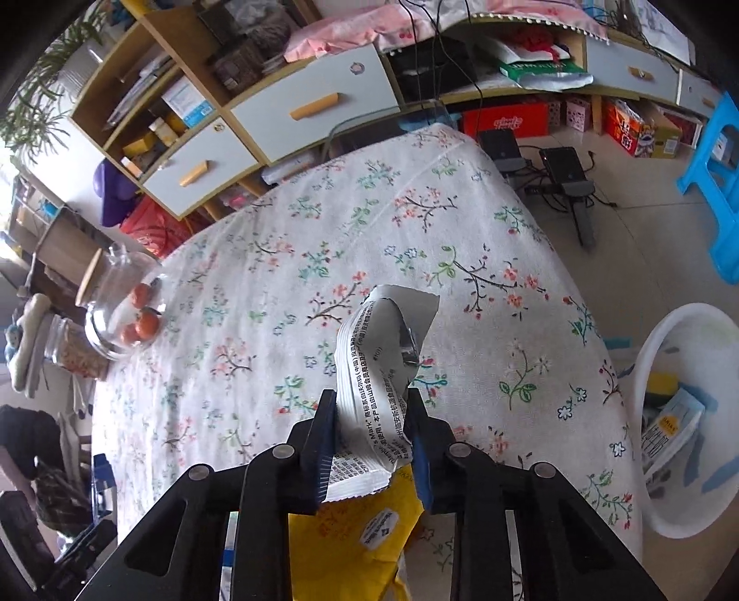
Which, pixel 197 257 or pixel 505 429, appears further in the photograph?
pixel 197 257

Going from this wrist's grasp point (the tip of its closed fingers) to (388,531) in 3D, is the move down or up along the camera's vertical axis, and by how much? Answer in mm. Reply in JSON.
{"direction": "down", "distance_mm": 59}

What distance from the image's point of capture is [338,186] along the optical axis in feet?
0.906

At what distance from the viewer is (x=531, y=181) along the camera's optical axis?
50.9cm

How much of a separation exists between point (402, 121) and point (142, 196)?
2.884ft

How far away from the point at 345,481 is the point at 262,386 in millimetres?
136

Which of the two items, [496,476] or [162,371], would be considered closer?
[496,476]

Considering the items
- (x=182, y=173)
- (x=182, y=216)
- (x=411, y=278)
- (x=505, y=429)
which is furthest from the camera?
(x=182, y=216)

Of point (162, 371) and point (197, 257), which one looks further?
point (197, 257)

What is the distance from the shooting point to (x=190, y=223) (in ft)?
2.759

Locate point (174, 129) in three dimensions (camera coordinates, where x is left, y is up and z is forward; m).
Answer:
(0.579, 0.578, 0.534)

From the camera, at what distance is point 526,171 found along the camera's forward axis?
494 millimetres

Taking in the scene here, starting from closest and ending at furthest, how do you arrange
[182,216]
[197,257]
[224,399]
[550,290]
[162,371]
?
[550,290], [224,399], [162,371], [197,257], [182,216]

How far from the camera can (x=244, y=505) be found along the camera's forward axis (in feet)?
0.175

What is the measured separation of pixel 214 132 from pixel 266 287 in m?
0.606

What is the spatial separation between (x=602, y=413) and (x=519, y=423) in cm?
5.5

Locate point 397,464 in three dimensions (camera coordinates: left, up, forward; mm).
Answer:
(-9, -50, 95)

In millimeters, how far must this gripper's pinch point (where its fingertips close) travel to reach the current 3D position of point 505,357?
86

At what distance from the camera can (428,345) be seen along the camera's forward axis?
179 millimetres

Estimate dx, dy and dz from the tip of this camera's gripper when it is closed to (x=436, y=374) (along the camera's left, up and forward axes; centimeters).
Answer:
(-3.9, 0.7, 4.0)

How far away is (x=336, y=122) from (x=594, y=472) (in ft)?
2.466

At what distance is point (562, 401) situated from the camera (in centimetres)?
13.4

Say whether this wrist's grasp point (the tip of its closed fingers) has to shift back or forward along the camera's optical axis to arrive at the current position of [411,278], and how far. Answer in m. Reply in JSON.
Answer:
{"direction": "forward", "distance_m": 0.073}

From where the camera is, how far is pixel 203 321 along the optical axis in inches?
10.71

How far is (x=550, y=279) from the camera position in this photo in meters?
0.165

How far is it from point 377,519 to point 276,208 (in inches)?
12.43

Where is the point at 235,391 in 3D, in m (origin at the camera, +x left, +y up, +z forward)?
(0.117, -0.057, 0.221)
